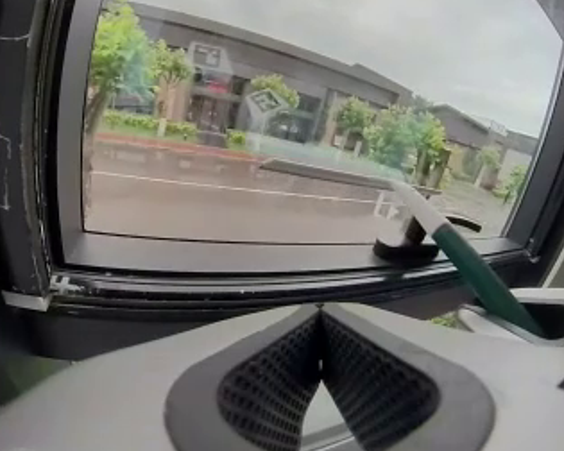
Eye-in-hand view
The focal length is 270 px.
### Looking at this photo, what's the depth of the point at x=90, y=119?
around 20 centimeters

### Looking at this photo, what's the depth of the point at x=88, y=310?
around 20 centimeters

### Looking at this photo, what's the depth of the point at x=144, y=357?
around 8 centimeters

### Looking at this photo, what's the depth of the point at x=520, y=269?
around 47 centimeters

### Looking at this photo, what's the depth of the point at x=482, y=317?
around 16 centimeters

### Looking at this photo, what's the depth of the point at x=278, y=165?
around 24 centimeters

